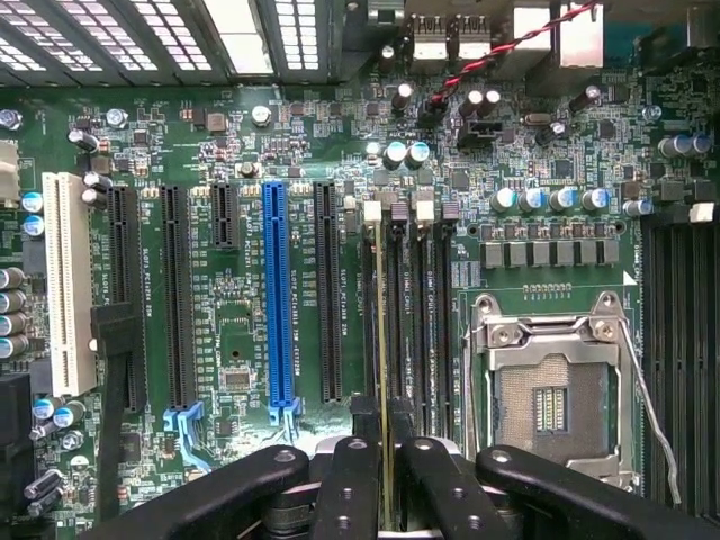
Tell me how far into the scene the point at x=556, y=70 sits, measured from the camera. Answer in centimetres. ~16.8 centimetres
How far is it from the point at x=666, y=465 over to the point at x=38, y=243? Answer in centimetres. ~28.5 centimetres
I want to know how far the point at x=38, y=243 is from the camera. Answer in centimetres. ~17.6 centimetres
